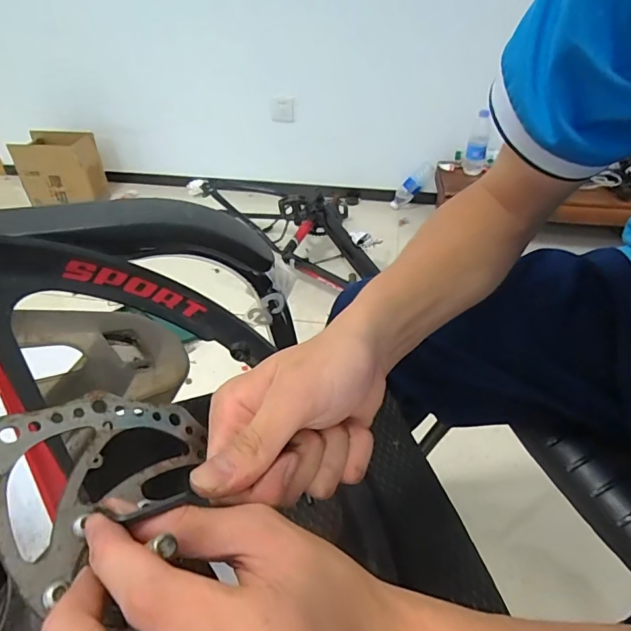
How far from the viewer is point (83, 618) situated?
134mm

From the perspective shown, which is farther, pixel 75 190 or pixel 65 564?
pixel 75 190

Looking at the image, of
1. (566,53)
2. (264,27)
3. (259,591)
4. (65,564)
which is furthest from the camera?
(264,27)

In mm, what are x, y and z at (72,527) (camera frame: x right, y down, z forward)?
(-94, 82, 173)

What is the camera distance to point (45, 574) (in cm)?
16.1

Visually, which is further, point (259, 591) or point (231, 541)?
point (231, 541)

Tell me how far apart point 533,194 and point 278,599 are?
1.110ft

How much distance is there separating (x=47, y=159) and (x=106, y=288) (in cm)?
165.6

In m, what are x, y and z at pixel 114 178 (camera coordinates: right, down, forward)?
(-0.873, -0.598, 1.944)

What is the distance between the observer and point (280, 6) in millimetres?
1301

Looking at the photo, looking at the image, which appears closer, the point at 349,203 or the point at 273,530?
the point at 273,530

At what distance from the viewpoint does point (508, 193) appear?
350 millimetres

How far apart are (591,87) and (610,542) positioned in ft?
1.290

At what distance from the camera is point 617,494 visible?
43.6cm

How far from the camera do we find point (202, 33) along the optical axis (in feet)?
4.280

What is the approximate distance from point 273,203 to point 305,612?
1.659 metres

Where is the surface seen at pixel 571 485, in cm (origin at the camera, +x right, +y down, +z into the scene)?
(26.3, 17.4, 45.9)

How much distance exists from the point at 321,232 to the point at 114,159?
1023 millimetres

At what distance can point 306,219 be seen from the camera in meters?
1.393

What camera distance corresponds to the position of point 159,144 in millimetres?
1875

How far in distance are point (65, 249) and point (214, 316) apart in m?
0.112

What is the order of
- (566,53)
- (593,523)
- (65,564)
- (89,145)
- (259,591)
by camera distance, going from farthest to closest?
1. (89,145)
2. (593,523)
3. (566,53)
4. (65,564)
5. (259,591)

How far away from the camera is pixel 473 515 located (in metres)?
0.843
